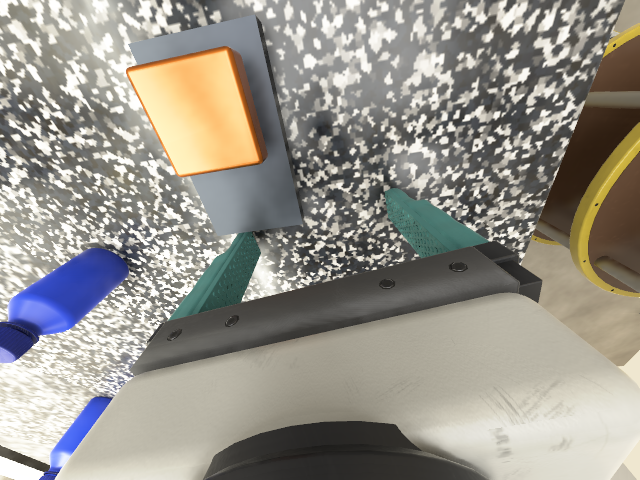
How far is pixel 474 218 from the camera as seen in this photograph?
0.19 meters

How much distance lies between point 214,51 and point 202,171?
0.183ft

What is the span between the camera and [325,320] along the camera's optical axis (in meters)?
0.06

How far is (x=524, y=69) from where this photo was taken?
135 millimetres

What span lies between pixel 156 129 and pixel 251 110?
0.05m

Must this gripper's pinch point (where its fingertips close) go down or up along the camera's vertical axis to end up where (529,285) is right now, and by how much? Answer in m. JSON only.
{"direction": "down", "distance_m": 0.027}

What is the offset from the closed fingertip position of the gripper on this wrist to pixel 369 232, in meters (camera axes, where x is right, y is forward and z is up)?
(0.043, 0.010, -0.007)

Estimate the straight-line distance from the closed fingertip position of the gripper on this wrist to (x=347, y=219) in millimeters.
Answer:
24

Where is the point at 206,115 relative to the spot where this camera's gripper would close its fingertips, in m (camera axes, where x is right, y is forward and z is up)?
(-0.056, -0.073, 0.048)

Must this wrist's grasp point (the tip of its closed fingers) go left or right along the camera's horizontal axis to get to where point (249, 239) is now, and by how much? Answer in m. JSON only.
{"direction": "left", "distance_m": 0.055}

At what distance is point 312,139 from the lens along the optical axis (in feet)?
0.51

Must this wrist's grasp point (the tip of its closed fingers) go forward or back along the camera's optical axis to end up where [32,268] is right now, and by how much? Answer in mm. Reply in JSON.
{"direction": "forward", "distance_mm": 35}

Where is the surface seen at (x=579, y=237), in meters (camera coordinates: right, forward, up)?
(0.534, 0.465, 0.005)

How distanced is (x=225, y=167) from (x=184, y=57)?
1.91 inches

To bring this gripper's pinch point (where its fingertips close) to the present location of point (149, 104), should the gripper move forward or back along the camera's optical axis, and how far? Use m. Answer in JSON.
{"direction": "back", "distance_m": 0.076}

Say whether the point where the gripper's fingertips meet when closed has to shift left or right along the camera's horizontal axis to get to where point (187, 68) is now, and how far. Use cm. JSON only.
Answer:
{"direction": "left", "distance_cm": 5.9}

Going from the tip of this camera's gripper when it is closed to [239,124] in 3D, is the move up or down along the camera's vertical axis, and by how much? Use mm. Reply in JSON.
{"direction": "up", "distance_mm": 45}

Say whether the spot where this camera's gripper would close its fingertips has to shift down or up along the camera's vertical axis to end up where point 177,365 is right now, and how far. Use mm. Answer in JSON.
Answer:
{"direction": "down", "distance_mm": 49}

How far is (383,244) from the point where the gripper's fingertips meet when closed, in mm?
62

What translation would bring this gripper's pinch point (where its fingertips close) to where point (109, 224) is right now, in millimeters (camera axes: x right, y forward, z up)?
(-180, 8, 0)
